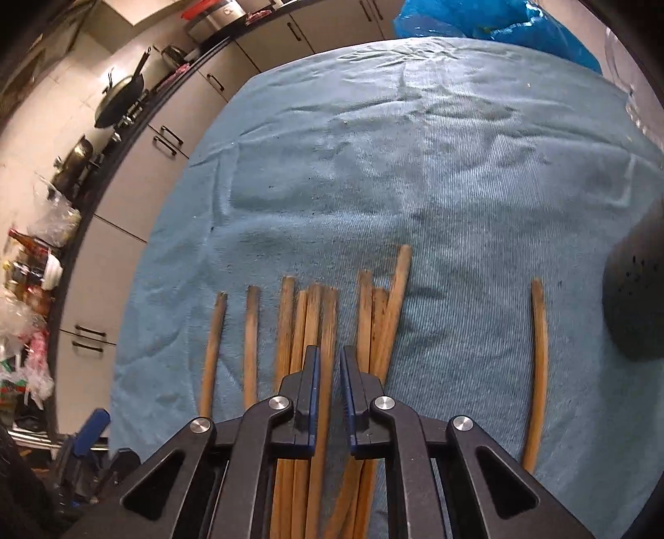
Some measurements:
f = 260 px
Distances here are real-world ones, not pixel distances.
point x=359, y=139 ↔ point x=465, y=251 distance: 12.1cm.
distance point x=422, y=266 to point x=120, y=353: 32.8cm.
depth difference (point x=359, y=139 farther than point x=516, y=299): 7.1cm.
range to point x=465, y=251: 12.1cm.
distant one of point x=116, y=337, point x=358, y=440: Point x=116, y=337.
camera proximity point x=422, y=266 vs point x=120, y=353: Point x=422, y=266.
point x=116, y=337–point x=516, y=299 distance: 103.6cm.
